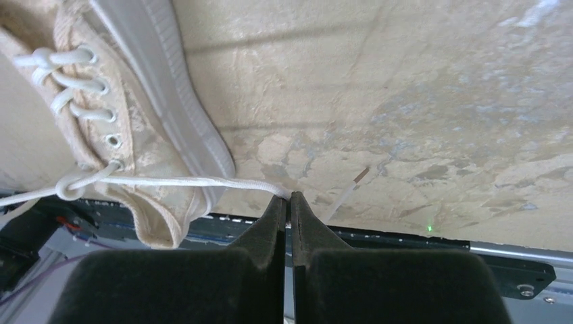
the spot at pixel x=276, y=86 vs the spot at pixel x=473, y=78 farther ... the spot at pixel x=276, y=86
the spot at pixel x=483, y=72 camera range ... 5.8 inches
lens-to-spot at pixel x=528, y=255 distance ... 10.1 inches
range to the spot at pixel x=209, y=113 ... 8.7 inches
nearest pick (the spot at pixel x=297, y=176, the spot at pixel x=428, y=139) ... the spot at pixel x=428, y=139
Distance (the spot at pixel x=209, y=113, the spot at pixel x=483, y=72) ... 6.9 inches
